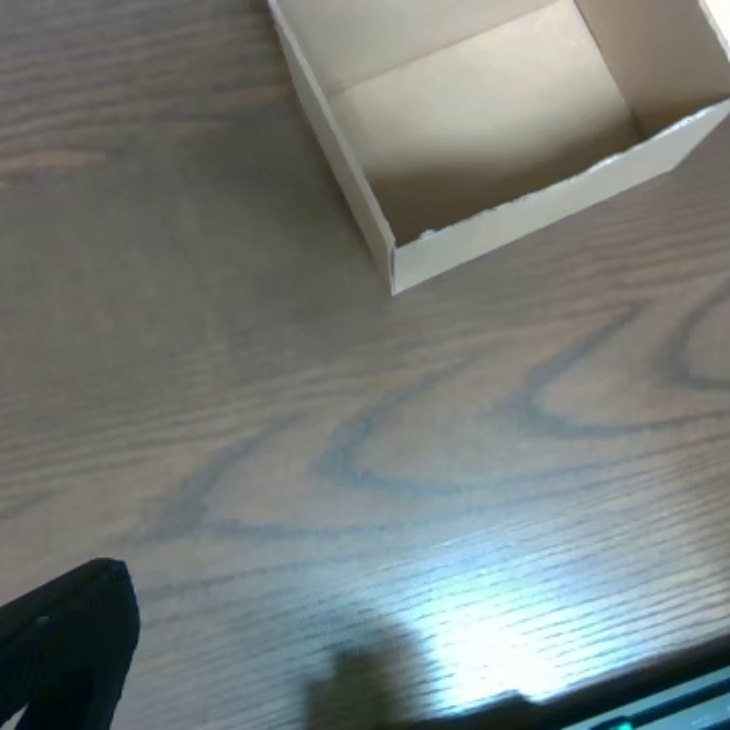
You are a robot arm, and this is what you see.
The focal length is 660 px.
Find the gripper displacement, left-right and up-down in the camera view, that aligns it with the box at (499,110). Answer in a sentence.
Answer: For a straight-on approach to the box at (499,110), shift the end effector 40 mm right and 35 mm up.
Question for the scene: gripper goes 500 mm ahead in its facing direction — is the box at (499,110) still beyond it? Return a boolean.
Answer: False
